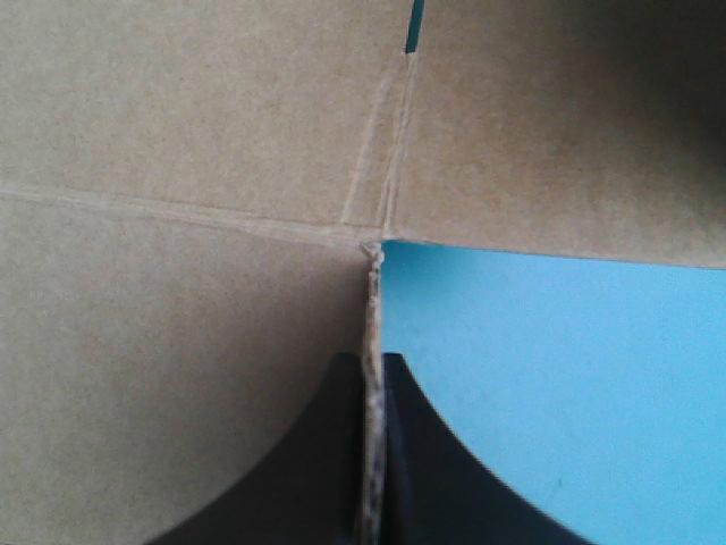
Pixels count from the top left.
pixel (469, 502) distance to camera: 6.8 centimeters
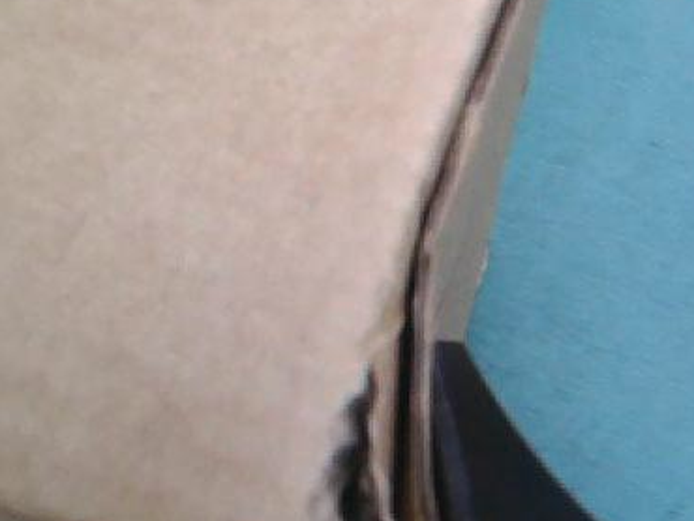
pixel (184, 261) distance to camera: 8.3 centimeters
